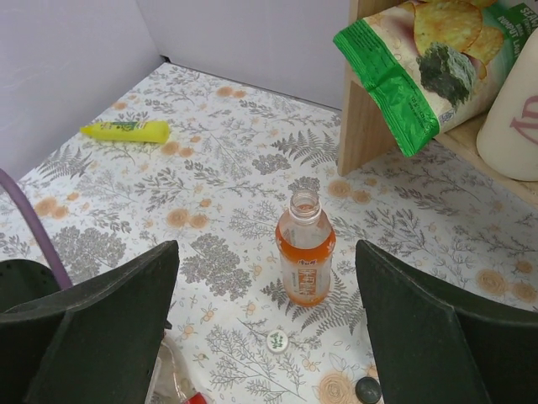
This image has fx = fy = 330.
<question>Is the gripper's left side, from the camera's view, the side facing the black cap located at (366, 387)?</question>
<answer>no</answer>
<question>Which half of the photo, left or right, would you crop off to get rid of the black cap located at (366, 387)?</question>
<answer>right</answer>
